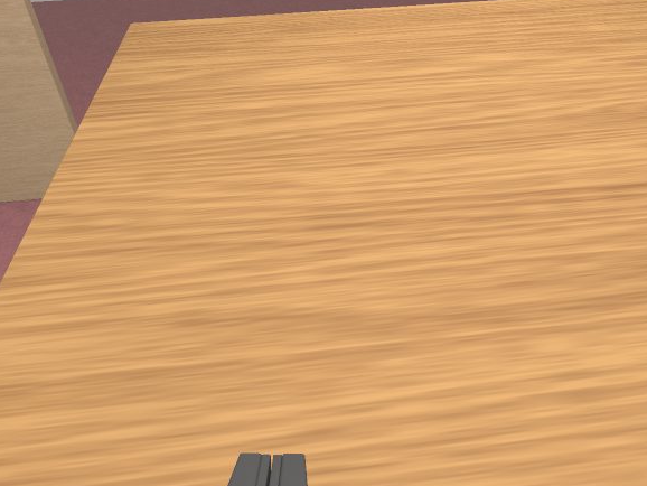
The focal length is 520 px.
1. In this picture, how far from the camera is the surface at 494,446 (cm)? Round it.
22 centimetres
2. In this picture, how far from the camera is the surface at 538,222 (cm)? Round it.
33 centimetres
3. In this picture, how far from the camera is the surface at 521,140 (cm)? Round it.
41 centimetres
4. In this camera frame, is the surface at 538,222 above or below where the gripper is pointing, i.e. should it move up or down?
up
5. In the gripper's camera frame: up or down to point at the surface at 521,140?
up
